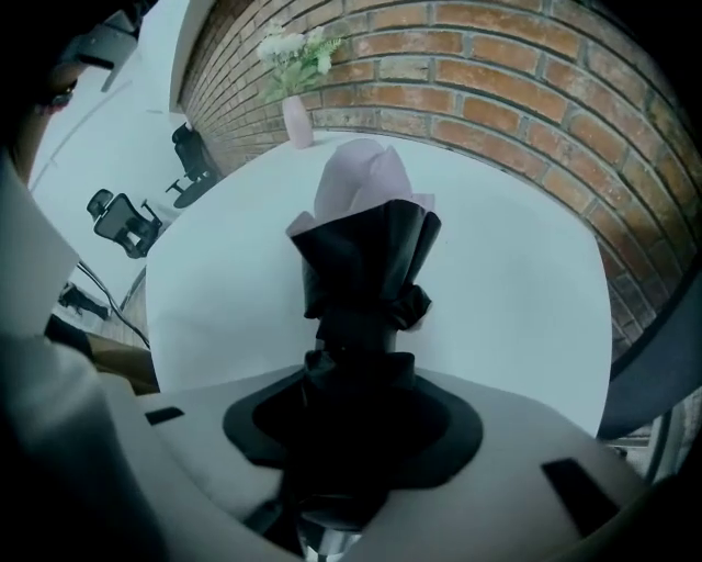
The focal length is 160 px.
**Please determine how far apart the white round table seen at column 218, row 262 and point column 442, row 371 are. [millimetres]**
260 millimetres

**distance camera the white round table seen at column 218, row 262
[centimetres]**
17.6 centimetres

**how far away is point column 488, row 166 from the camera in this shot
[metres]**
0.217 metres

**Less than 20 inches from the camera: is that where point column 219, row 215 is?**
Yep

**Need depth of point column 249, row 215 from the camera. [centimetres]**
21.3 centimetres

